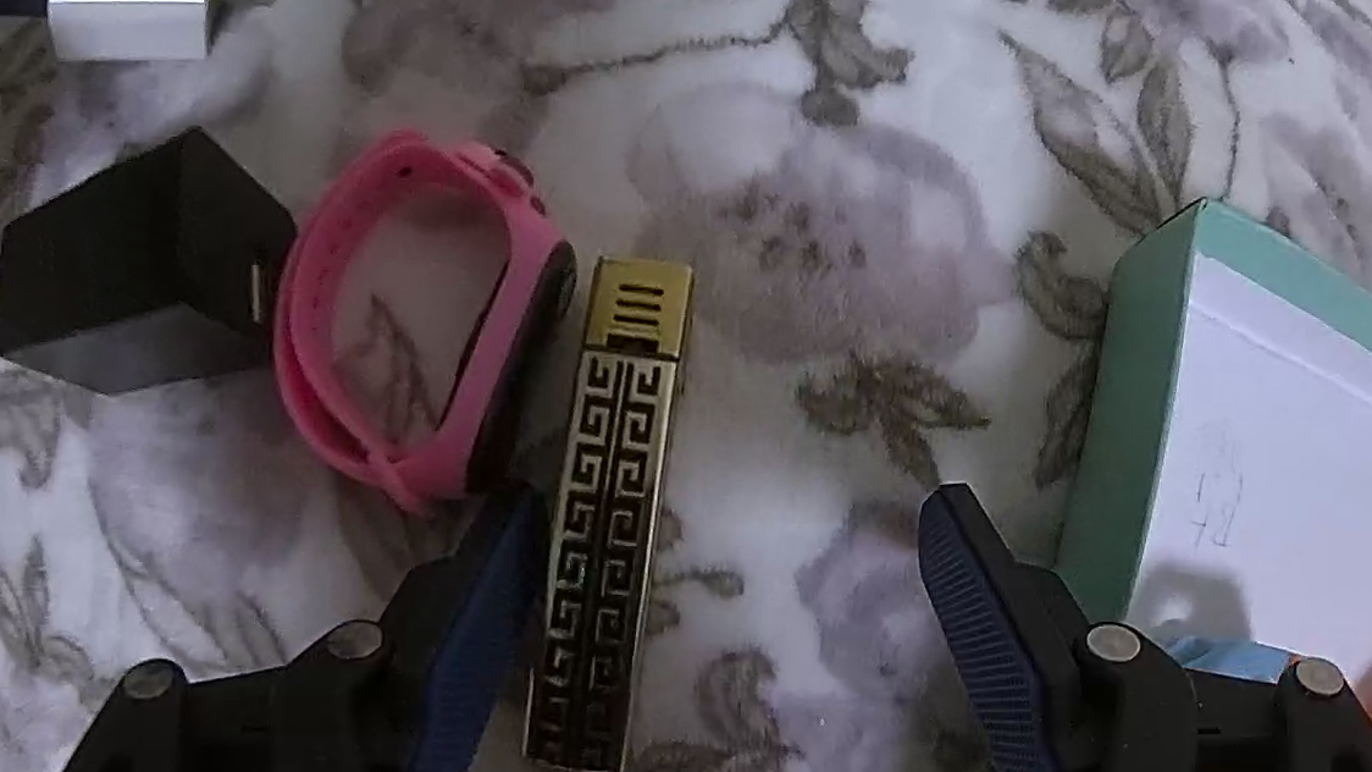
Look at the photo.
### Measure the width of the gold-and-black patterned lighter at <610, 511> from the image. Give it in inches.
I'd say 0.6 in.

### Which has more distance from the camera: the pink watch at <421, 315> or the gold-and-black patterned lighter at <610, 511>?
The pink watch is further.

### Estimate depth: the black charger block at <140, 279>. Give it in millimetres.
Roughly 87 mm from the viewpoint.

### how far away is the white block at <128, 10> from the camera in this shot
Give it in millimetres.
It's 119 mm away.

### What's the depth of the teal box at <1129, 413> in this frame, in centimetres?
It's roughly 11.9 cm from the lens.

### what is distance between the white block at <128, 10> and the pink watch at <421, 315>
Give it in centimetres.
About 10.4 cm apart.

